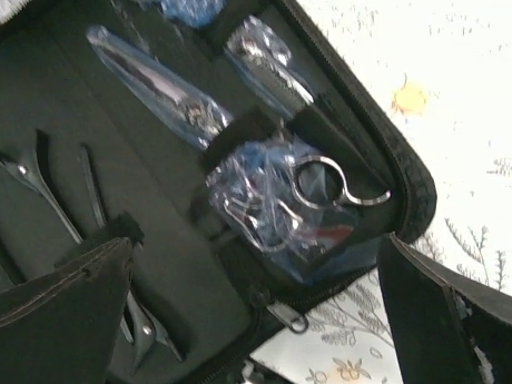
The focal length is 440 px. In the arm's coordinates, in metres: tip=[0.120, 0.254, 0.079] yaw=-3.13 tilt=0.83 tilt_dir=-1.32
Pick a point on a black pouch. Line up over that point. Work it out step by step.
Black pouch: at (29, 77)
Going straight down, the gripper lands at: (289, 223)
Error right in the picture ≈ -0.141 m
Error up in the picture ≈ 0.075 m
Picture right, in the arm's axes = (cos(yaw), sin(yaw)) = (cos(-3.13), sin(-3.13)) = (-1.000, -0.012)
Picture up, in the arm's axes = (-sin(yaw), cos(yaw)) = (0.012, -1.000)
Move = error right * picture right + error up * picture up = -0.141 * (-1.000, -0.012) + 0.075 * (0.012, -1.000) = (0.142, -0.073) m
New position = tip + move = (0.120, 0.254) + (0.142, -0.073) = (0.262, 0.181) m
Distance to move = sqrt(0.142^2 + (-0.073)^2) = 0.160 m
Already lined up (within 0.02 m)? 0.160 >= 0.02, so no
